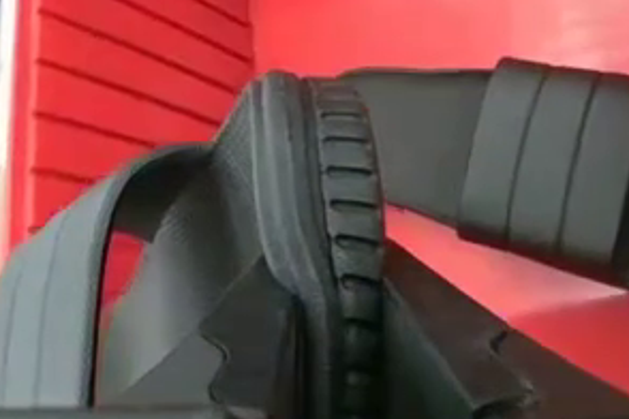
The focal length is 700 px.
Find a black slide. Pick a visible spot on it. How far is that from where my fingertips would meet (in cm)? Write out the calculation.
Where the fingertips would meet: pixel (337, 277), depth ≈ 11.0 cm
Black slide: pixel (589, 169), depth ≈ 31.6 cm
Ahead = object depth - fingertip depth = 31.6 - 11.0 = 20.6 cm
Right of the fingertips ≈ 13.5 cm
Down from the fingertips ≈ -1.3 cm
Straight-line distance = sqrt(ahead^2 + right^2 + down^2) = sqrt(20.6^2 + 13.5^2 + (-1.3)^2) = 24.7 cm
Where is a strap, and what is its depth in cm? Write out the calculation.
Position in the image: (559, 120)
Opposite edges: (530, 254), (573, 68)
Size in the image = sqrt((573 - 530)^2 + (254 - 68)^2) = 191 px
Physical size ≈ 9.2 cm
Depth = focal length * physical size / size in the image = 700 * 9.2 / 191 = 33.7 cm
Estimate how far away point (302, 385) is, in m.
0.09
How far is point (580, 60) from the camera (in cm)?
38.3
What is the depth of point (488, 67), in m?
0.42
